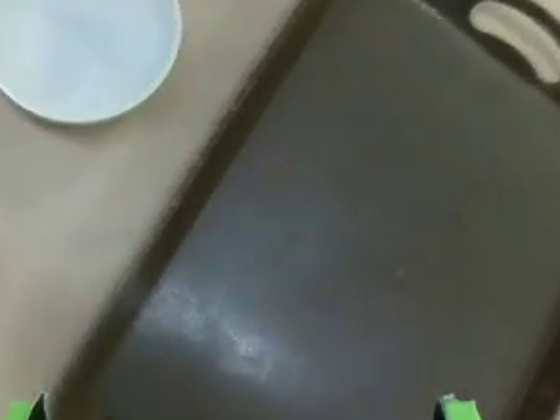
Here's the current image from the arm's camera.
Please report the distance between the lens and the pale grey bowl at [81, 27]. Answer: Roughly 40.9 centimetres.
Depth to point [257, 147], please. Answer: I'd say 42.4 centimetres.
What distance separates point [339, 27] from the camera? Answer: Depth: 44.6 centimetres.
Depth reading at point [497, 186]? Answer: 45.9 centimetres.
